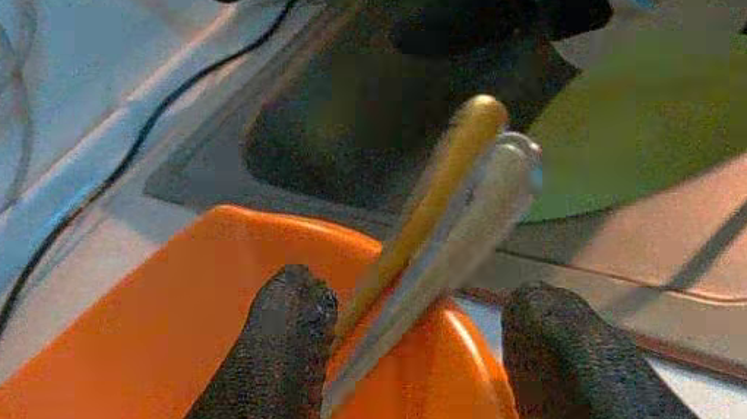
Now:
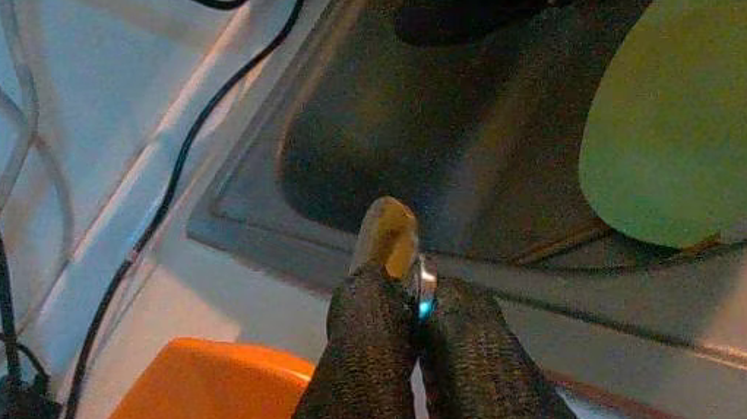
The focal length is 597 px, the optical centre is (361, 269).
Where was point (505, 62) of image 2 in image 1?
[449, 106]
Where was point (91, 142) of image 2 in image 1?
[66, 93]
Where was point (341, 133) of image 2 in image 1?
[301, 131]
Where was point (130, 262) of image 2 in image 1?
[81, 209]
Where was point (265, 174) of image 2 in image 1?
[230, 148]
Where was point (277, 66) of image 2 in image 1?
[252, 65]
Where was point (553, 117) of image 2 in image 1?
hidden
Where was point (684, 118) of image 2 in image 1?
[586, 168]
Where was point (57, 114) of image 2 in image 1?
[41, 59]
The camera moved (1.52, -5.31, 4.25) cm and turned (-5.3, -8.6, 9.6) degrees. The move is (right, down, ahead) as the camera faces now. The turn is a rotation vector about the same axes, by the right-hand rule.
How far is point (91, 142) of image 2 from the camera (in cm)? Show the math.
In image 1: (66, 93)
Lens distortion: small
With the camera's turn undone = (66, 93) rotated by (5.3, 8.6, -9.6) degrees = (136, 88)
Disparity in y = 88 − 142 = -54 px
Pixels from centre = 88 − 269 = -181 px
Depth = (focal length × move down − pixels from centre × move ahead) / disparity = (597 × (-5.31) − (-181) × 4.25) / (-54) = (-3170.07 − (-769.25)) / (-54) = -2400.82 / (-54) = 44.5 cm
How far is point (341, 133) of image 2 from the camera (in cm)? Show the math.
In image 1: (301, 131)
Lens distortion: small
With the camera's turn undone = (301, 131) rotated by (5.3, 8.6, -9.6) degrees = (363, 77)
Disparity in y = 77 − 133 = -56 px
Pixels from centre = 77 − 269 = -192 px
Depth = (focal length × move down − pixels from centre × move ahead) / disparity = (597 × (-5.31) − (-192) × 4.25) / (-56) = (-3170.07 − (-816)) / (-56) = -2354.07 / (-56) = 42.0 cm
